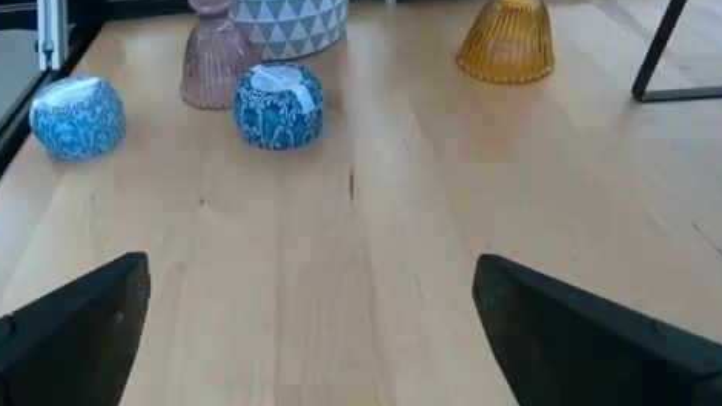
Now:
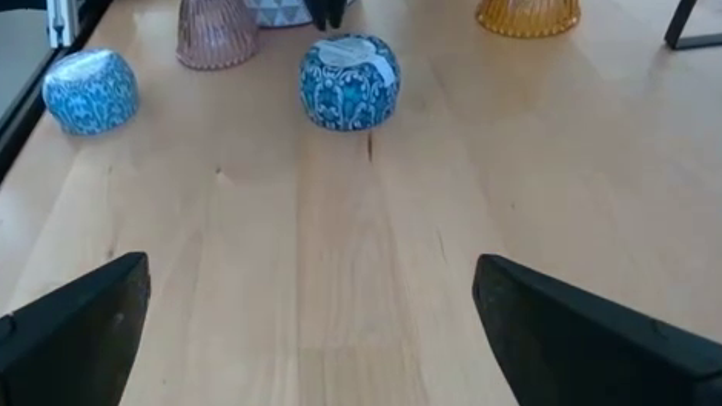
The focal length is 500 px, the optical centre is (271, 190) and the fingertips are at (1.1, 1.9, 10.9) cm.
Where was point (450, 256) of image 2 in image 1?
[427, 294]
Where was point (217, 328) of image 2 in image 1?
[198, 358]
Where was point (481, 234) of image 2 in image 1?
[457, 272]
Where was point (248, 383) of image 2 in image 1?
out of view
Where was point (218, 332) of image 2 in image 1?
[199, 363]
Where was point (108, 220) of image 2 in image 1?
[89, 247]
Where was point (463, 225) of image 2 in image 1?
[440, 263]
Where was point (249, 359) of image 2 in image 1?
[228, 390]
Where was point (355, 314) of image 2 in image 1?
[333, 351]
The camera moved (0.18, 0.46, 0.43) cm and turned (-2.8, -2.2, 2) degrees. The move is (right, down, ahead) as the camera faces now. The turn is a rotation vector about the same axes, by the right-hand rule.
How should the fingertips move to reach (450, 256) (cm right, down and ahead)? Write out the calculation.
Same point in image 1: (427, 294)
Lens distortion: small
With the camera's turn undone = (427, 294) rotated by (2.8, 2.2, -2) degrees = (450, 264)
Shift in y = 264 - 256 = 8 px, too small to triangulate
Estimated depth ~ 22.2 cm
Right of the camera = (x - centre x) * depth / focal length = (450 - 271) * 22.2 / 500 = 7.9 cm
Down from the camera = (y - centre y) * depth / focal length = (256 - 190) * 22.2 / 500 = 2.9 cm
Offset = (right, down, depth) - fingertips = (7.9, 2.9, 22.2) - (1.1, 1.9, 10.9) = (6.8, 1.0, 11.3) cm
Would the fingertips close on that exact spot? no
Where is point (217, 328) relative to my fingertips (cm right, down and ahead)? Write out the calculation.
Same point in image 1: (198, 358)
Lens distortion: small
With the camera's turn undone = (198, 358) rotated by (2.8, 2.2, -2) degrees = (224, 333)
Shift in x = 224 - 217 = 7 px, too small to triangulate
Estimated depth ~ 21.4 cm
Right of the camera = (x - centre x) * depth / focal length = (217 - 271) * 21.4 / 500 = -2.3 cm
Down from the camera = (y - centre y) * depth / focal length = (328 - 190) * 21.4 / 500 = 5.9 cm
Offset = (right, down, depth) - fingertips = (-2.3, 5.9, 21.4) - (1.1, 1.9, 10.9) = (-3.4, 4.0, 10.5) cm
Would the fingertips close on that exact spot? no
